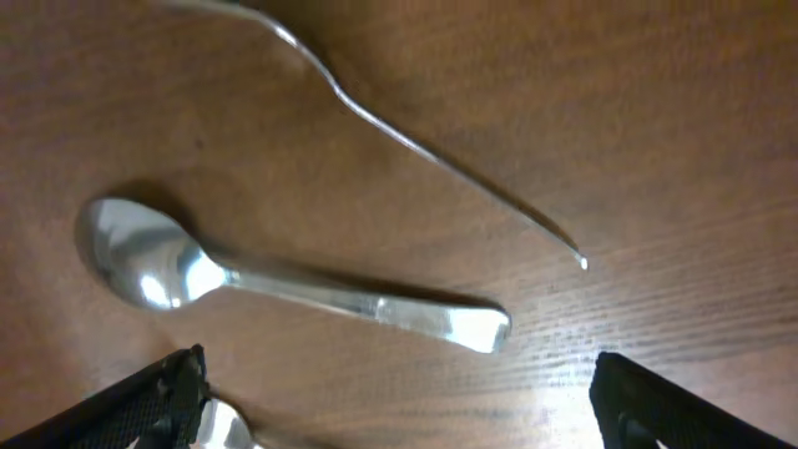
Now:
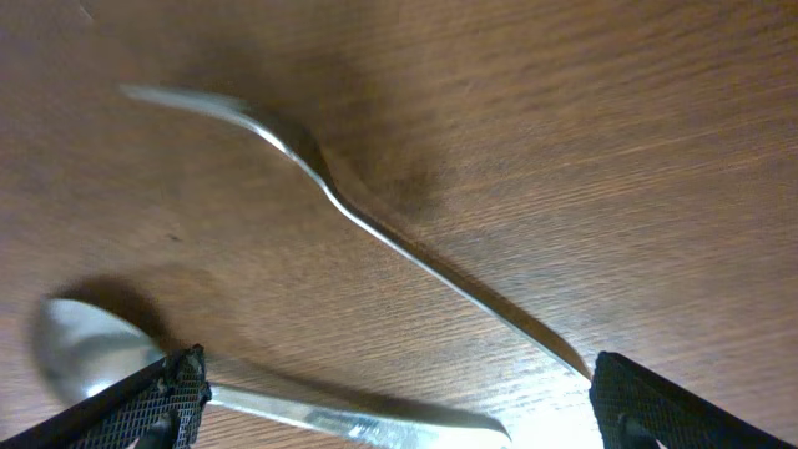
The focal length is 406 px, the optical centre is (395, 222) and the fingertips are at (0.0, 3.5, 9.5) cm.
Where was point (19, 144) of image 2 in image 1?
[49, 56]
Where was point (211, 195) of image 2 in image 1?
[229, 101]
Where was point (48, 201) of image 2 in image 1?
[81, 112]
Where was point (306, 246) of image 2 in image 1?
[317, 145]
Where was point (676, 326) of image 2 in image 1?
[663, 212]
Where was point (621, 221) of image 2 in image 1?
[611, 112]
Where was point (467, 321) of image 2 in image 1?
[469, 212]
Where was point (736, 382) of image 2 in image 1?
[719, 264]
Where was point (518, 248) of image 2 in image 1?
[514, 142]
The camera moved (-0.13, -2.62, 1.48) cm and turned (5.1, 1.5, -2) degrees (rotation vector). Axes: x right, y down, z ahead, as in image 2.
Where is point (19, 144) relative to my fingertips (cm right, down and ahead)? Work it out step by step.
Same point in image 1: (49, 56)
Lens distortion: small
Without the rotation = (49, 56) rotated by (-5.1, -1.5, 2) degrees = (48, 82)
Parallax in y = 82 - 144 = -62 px
Pixels from centre = 82 - 222 = -140 px
Depth = (focal length * move down - pixels from centre * move ahead) / parallax = (406 * (-2.62) - (-140) * 1.48) / (-62) = (-1063.72 - (-207.2)) / (-62) = -856.52 / (-62) = 13.8 cm
Right of the camera = (x - centre x) * depth / focal length = (19 - 395) * 13.8 / 406 = -12.8 cm
Down from the camera = (y - centre y) * depth / focal length = (144 - 222) * 13.8 / 406 = -2.7 cm
Offset = (right, down, depth) - fingertips = (-12.8, -2.7, 13.8) - (0.0, 3.5, 9.5) = (-12.8, -6.2, 4.3) cm
Between the fingers? no
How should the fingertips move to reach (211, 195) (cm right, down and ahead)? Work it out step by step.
Same point in image 1: (229, 101)
Lens distortion: small
Without the rotation = (229, 101) rotated by (-5.1, -1.5, 2) degrees = (224, 133)
Parallax in y = 133 - 195 = -62 px
Pixels from centre = 133 - 222 = -89 px
Depth = (focal length * move down - pixels from centre * move ahead) / parallax = (406 * (-2.62) - (-89) * 1.48) / (-62) = (-1063.72 - (-131.72)) / (-62) = -932 / (-62) = 15.0 cm
Right of the camera = (x - centre x) * depth / focal length = (211 - 395) * 15.0 / 406 = -6.8 cm
Down from the camera = (y - centre y) * depth / focal length = (195 - 222) * 15.0 / 406 = -1.0 cm
Offset = (right, down, depth) - fingertips = (-6.8, -1.0, 15.0) - (0.0, 3.5, 9.5) = (-6.8, -4.5, 5.5) cm
Between the fingers? no
